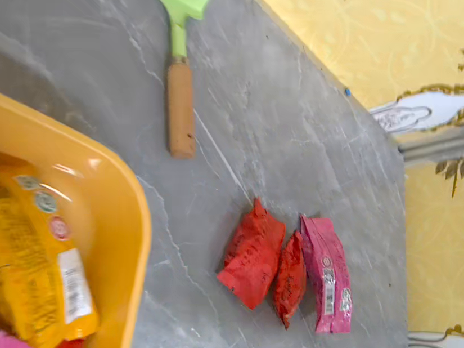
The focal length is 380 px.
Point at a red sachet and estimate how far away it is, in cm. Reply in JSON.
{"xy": [249, 267], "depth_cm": 37.0}
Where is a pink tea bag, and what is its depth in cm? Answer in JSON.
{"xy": [324, 253], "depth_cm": 46.4}
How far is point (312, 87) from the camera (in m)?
0.562
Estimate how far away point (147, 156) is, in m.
0.329
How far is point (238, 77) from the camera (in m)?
0.436
